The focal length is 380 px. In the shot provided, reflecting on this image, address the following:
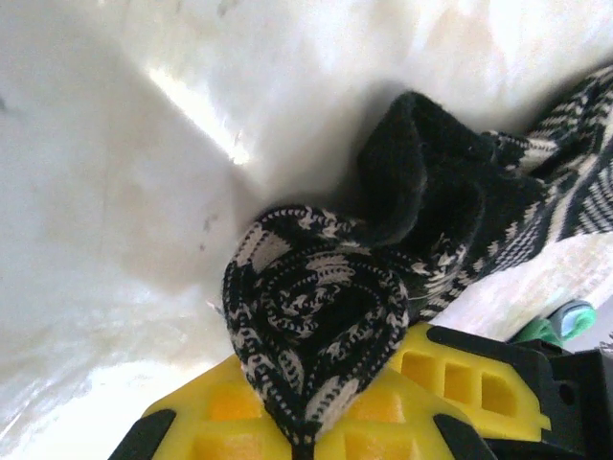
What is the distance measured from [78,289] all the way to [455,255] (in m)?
0.076

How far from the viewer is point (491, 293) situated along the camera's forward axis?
0.212 metres

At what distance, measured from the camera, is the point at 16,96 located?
0.045 meters

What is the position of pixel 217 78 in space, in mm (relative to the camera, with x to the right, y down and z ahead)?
(-12, -23, 57)

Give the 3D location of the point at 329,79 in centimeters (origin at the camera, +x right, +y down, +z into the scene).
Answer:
(0.5, -2.8, 6.8)

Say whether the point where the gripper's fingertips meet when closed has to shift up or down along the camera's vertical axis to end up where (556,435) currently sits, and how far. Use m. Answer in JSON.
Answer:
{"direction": "down", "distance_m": 0.024}

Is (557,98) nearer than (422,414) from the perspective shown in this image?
No

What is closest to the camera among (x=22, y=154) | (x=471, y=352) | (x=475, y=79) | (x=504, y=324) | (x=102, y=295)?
(x=22, y=154)

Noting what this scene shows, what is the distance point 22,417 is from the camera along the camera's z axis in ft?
0.249

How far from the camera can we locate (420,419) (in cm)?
6.1

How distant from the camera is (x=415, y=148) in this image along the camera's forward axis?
2.85 inches

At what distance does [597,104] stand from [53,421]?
0.548 ft

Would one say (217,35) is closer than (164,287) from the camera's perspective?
Yes

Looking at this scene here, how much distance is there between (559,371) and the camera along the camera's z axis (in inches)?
4.83

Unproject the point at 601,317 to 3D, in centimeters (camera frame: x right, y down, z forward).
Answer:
(52.9, 14.8, 65.3)

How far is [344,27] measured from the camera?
0.207 feet

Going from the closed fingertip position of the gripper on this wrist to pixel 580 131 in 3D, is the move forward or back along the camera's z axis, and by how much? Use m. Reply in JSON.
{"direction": "forward", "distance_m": 0.018}

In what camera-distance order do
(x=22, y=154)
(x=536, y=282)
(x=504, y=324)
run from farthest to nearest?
(x=504, y=324) > (x=536, y=282) > (x=22, y=154)

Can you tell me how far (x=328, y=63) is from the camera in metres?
0.066

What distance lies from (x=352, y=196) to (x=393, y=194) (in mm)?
14

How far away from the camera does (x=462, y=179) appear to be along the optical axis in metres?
0.084

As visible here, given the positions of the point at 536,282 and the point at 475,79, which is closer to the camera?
the point at 475,79

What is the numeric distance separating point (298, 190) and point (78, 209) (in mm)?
41

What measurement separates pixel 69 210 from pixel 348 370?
5.4 cm

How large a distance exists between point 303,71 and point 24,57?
0.129ft

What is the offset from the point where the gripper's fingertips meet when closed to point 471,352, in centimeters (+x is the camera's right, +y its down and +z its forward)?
(5.1, 0.2, 2.0)

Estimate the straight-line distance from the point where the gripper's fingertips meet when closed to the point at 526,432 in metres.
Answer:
0.066
